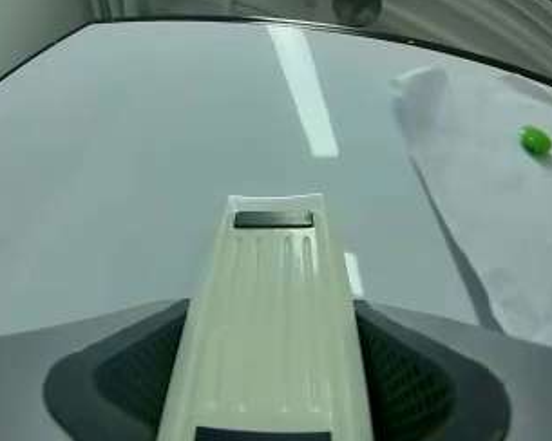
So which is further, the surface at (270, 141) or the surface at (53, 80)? the surface at (53, 80)
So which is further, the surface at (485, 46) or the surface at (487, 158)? the surface at (485, 46)
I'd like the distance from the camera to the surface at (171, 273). 6 inches
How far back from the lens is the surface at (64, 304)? 5 inches
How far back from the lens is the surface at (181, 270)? 6 inches
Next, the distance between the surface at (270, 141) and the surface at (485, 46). 63 inches
